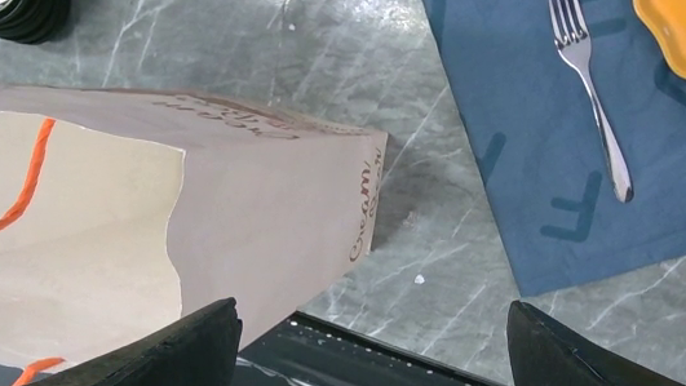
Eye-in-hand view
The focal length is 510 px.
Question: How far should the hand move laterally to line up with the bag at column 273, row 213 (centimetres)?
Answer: Should be 5.5cm left.

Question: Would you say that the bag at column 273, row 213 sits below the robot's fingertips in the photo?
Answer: No.

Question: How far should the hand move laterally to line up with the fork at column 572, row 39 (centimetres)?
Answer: Should be 13.9cm right.

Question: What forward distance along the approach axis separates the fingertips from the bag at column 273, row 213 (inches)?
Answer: 4.0in or so.

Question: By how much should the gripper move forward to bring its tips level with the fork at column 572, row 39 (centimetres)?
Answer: Estimated 27.6cm.

